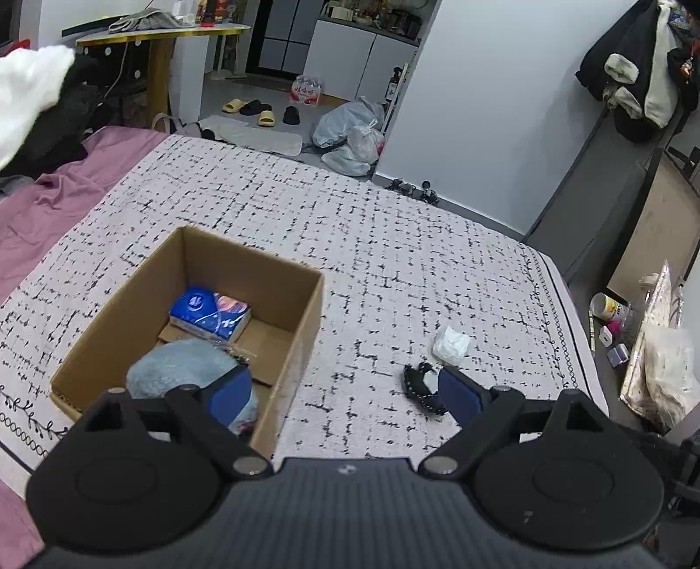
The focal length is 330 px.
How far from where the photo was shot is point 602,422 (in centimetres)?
6.4

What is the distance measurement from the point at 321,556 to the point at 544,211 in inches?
73.45

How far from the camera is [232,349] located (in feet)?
0.94

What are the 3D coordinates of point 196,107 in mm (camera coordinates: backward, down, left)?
(-1554, -1095, 885)

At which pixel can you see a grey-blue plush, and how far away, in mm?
[188, 367], 197 mm

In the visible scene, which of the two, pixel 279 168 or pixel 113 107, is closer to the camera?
pixel 279 168

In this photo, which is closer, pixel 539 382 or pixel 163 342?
pixel 163 342

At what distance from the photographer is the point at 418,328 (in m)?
0.42

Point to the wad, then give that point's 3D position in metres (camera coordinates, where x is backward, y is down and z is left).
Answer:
(450, 344), at (-0.381, 0.063, -0.128)

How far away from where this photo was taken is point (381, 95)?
89.60 inches

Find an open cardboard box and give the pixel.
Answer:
(302, 315)

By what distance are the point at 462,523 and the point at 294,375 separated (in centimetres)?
22.7

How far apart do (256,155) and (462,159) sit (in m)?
1.16

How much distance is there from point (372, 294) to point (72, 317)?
380 mm

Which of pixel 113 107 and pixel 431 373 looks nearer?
pixel 431 373

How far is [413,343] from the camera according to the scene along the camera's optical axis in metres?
0.40

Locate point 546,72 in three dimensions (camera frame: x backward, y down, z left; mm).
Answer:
(-991, -983, -896)

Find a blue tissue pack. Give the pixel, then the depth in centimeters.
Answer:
(210, 313), 30.1 centimeters

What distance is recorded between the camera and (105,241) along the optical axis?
1.193ft

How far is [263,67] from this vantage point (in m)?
2.63

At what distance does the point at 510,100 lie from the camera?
3.776 ft
